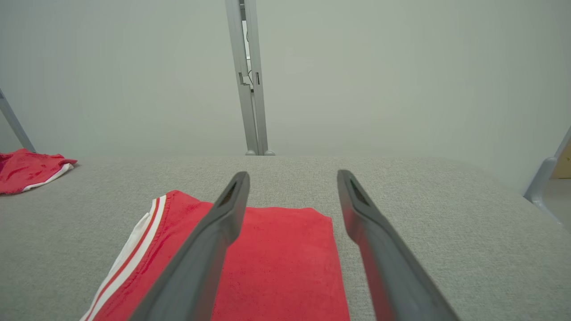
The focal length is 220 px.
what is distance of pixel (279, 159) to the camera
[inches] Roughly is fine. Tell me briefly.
Somewhere near 18 in.

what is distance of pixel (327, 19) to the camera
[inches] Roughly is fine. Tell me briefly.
Somewhere near 23 in.

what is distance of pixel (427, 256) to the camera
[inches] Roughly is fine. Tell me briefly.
Somewhere near 9 in.

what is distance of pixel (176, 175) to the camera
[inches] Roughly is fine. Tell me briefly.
Somewhere near 16 in.

